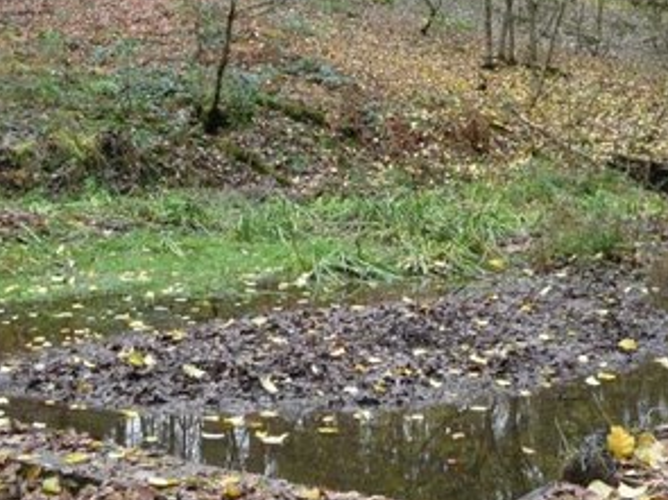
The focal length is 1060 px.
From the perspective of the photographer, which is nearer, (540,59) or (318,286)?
(318,286)

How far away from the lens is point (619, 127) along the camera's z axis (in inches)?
732

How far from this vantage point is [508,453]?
631 centimetres

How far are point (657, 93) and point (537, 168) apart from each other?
20.3 feet

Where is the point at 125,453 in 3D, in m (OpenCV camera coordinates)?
(-0.99, 0.96, 5.07)

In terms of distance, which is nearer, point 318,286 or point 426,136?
point 318,286

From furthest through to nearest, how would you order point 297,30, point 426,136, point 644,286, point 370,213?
1. point 297,30
2. point 426,136
3. point 370,213
4. point 644,286

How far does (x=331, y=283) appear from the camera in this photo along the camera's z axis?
9.97m

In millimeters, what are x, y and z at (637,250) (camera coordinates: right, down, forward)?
(3294, -18, 11784)

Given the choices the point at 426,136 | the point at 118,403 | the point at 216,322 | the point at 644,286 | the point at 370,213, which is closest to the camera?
the point at 118,403

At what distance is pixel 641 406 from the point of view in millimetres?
7102

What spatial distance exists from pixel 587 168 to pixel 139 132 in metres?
6.78

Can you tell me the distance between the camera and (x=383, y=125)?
16050 millimetres

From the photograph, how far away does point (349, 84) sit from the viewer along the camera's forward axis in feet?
56.1

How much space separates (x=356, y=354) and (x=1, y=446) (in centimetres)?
335

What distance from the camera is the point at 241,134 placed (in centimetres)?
1478

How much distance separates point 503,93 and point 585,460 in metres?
14.5

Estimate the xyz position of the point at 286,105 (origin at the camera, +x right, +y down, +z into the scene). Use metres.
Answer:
(-0.71, -2.16, 15.64)

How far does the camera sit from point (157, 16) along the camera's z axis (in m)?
18.3

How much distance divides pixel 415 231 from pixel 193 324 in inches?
150

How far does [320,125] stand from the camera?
15.6m

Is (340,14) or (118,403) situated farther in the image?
(340,14)

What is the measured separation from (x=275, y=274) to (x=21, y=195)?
3.79 m
